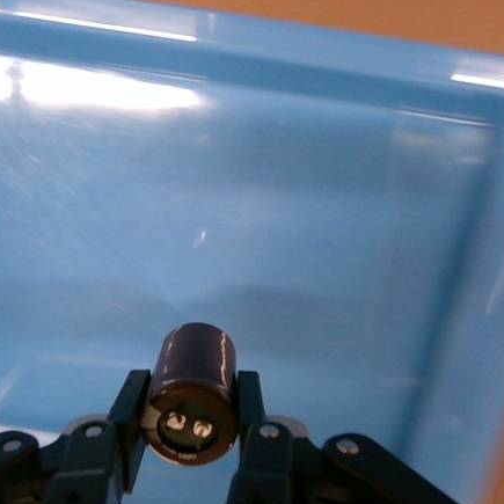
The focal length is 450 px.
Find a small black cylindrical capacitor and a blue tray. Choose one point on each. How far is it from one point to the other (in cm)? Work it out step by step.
Small black cylindrical capacitor: pixel (189, 418), depth ≈ 13.5 cm
Blue tray: pixel (86, 174), depth ≈ 21.4 cm
Offset across the image ≈ 10.2 cm
Depth offset = 21.4 - 13.5 = 7.9 cm
Straight-line distance = sqrt(offset across the image^2 + depth offset^2) = sqrt(10.2^2 + 7.9^2) = 12.9 cm
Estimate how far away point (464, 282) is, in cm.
22.6
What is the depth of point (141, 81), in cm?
20.3
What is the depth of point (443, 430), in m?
0.248
